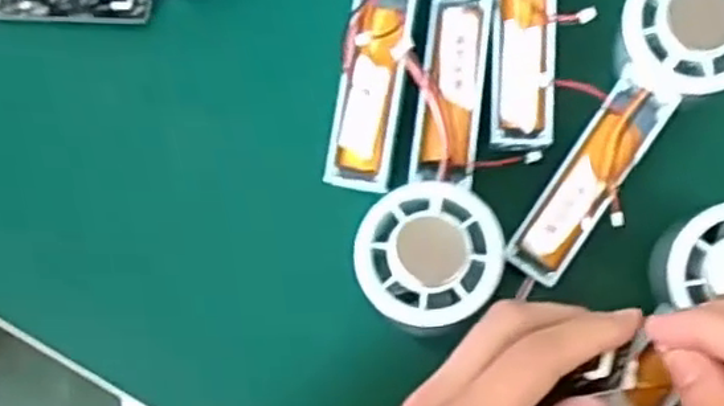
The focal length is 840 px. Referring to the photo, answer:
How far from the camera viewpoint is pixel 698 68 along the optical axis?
33.8 cm

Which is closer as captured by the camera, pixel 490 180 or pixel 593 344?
pixel 593 344

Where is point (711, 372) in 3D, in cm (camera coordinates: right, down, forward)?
(12.2, 5.9, 28.1)

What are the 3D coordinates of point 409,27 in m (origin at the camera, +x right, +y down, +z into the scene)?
(0.021, -0.076, 0.365)

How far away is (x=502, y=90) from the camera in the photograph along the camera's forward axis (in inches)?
14.41

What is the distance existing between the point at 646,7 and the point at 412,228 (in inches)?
5.19

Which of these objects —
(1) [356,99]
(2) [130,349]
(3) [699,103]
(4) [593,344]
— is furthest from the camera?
(2) [130,349]

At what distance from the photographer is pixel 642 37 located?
33.8 centimetres

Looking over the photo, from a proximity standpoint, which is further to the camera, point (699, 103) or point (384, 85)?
point (699, 103)

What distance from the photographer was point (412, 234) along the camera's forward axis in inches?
13.14

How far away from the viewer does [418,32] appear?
0.365 metres

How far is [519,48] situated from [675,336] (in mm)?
147

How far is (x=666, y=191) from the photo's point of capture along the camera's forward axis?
1.370 ft

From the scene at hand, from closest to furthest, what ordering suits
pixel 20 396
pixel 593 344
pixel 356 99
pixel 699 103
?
pixel 593 344 → pixel 356 99 → pixel 699 103 → pixel 20 396

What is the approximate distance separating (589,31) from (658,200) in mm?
105

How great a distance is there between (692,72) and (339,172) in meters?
0.155

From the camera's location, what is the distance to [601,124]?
35.3 centimetres

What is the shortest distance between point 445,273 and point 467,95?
0.083m

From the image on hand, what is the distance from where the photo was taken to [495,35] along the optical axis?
36.8 centimetres

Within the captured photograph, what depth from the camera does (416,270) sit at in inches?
12.98

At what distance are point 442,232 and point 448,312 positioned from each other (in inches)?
1.26

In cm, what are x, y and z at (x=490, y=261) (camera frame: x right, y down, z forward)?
(5.1, 2.3, 32.9)
